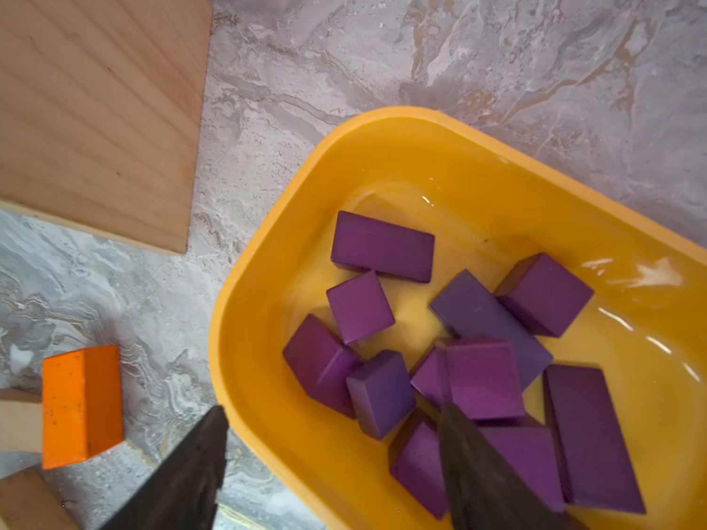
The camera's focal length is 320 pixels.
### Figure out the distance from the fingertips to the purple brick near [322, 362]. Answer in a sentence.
Distance is 7.7 cm.

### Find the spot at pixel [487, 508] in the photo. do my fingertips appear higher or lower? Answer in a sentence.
The fingertips are higher in the photo.

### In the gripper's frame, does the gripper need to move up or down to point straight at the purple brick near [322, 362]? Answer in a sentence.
In the tool frame, pointing straight at the purple brick near [322, 362] requires the gripper to move down.

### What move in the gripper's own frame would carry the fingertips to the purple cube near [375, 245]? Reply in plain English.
2.8 cm right, 0.2 cm up and 10.6 cm forward to reach the purple cube near [375, 245].

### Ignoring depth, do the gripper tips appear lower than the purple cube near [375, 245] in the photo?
Yes.

